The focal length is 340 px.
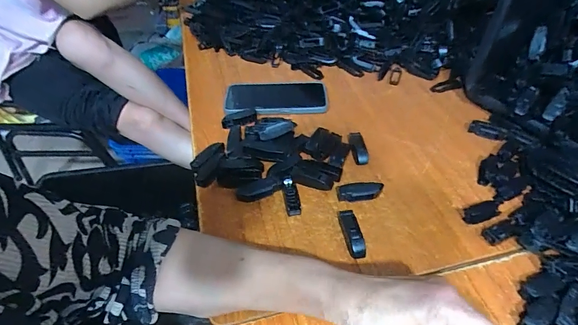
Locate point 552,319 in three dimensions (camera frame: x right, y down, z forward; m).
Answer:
(0.233, 0.139, 0.303)

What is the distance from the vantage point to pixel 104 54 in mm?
717

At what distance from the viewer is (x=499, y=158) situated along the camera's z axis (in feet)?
1.502

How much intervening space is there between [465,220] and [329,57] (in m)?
0.380

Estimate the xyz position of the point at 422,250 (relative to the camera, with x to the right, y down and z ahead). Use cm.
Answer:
(14.4, 9.5, 37.1)

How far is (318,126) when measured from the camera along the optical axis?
1.687 ft

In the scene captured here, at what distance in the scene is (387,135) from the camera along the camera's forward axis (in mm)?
506

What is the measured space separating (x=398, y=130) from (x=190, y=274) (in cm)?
35.9

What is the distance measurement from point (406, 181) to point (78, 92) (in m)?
0.785

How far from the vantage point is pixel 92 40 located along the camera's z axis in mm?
702

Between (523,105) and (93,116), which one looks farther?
(93,116)

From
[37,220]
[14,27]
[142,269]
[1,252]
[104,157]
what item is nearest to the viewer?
[1,252]

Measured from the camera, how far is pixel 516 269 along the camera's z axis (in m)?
0.354

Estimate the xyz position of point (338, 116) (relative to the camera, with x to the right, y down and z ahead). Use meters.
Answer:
(0.077, -0.072, 0.529)

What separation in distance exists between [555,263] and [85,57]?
0.860 metres

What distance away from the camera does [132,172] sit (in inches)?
33.21

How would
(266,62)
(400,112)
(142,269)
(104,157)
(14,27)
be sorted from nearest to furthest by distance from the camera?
(142,269) < (400,112) < (266,62) < (14,27) < (104,157)

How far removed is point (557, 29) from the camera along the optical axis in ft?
1.627

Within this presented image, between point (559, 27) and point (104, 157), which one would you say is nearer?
point (559, 27)

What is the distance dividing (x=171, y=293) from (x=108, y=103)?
2.008 feet

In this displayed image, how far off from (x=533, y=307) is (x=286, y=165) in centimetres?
29.3

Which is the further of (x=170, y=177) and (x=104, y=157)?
(x=104, y=157)

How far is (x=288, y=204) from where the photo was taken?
406 mm
